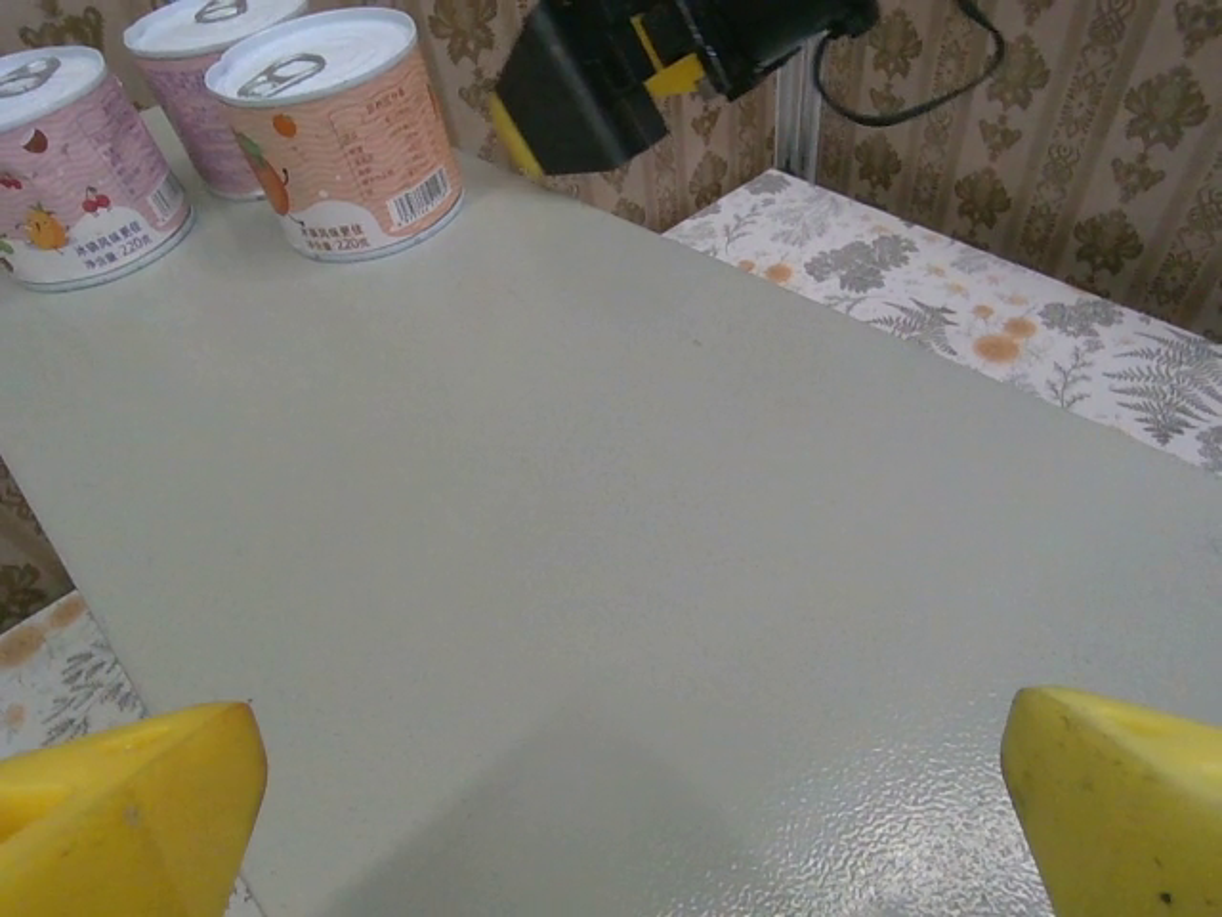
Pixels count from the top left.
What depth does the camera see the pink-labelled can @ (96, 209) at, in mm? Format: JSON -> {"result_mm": 277}
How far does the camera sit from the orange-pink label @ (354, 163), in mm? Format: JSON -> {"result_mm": 257}
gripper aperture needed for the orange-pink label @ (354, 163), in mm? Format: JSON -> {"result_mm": 69}
